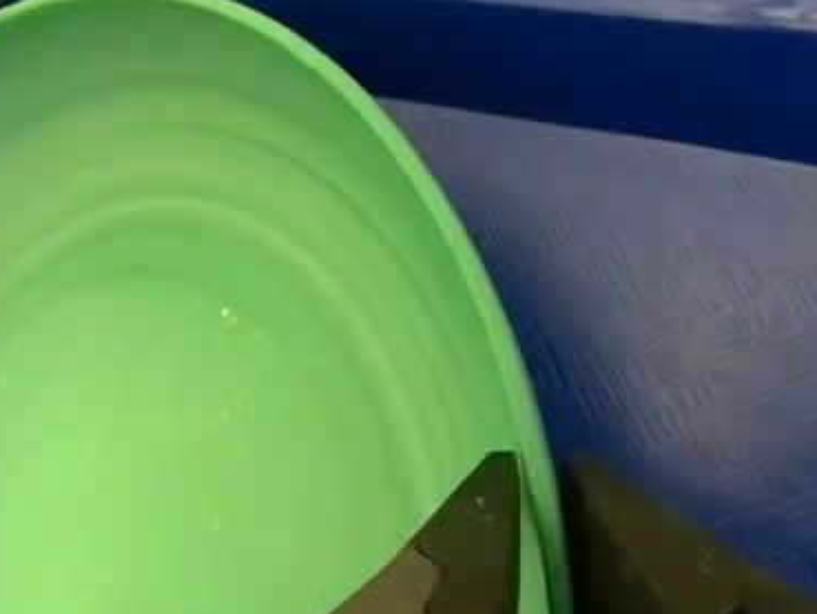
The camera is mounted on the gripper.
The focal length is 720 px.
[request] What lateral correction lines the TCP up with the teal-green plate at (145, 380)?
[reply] 8.8 centimetres left
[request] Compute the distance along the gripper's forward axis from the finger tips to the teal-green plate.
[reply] Approx. 6.0 centimetres
